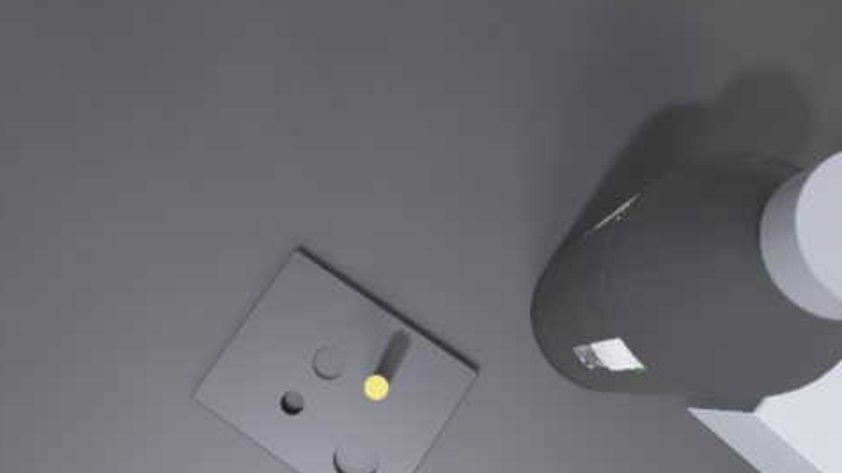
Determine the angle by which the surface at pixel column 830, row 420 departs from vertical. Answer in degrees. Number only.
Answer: 90
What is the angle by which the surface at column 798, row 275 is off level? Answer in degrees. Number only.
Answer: 90
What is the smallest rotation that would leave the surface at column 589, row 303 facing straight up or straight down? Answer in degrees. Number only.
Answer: 90
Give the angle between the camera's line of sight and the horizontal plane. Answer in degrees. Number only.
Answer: 79
